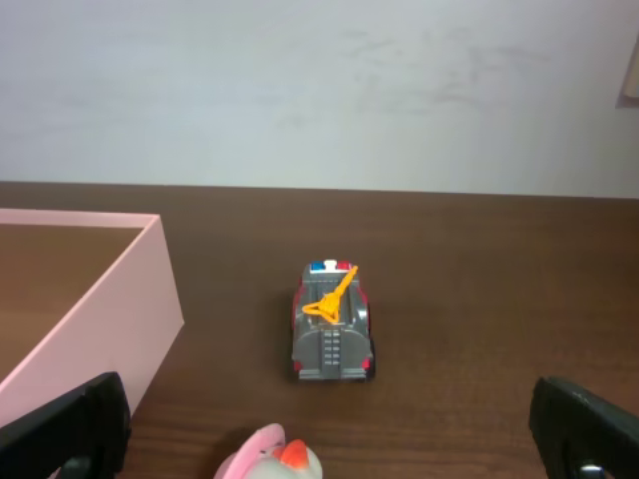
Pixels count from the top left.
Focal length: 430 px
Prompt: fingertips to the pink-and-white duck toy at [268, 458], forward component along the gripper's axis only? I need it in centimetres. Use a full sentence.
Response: Along the tool axis, the pink-and-white duck toy at [268, 458] sits beyond the tool tip by 8.3 centimetres.

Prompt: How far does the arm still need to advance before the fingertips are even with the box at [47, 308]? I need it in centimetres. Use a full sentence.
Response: The along-axis distance from the fingertips to the box at [47, 308] works out to 23.5 centimetres.

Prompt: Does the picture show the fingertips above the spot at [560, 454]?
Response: Yes.

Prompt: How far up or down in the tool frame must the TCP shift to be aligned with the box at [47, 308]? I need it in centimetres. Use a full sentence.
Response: The up/down offset of the box at [47, 308] from the tool axis, in the gripper frame, is 13.6 centimetres down.

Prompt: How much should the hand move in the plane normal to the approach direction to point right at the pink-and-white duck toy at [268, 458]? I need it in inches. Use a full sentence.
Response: To line the gripper up with the pink-and-white duck toy at [268, 458] in its own frame, it should move 1.4 inches left and 4.9 inches down.

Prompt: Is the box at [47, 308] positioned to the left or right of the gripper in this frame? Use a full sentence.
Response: Measured against the claw, the box at [47, 308] lies left.

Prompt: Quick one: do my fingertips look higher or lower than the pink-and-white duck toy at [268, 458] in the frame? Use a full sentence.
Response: In the frame, the fingertips appear higher than the pink-and-white duck toy at [268, 458].

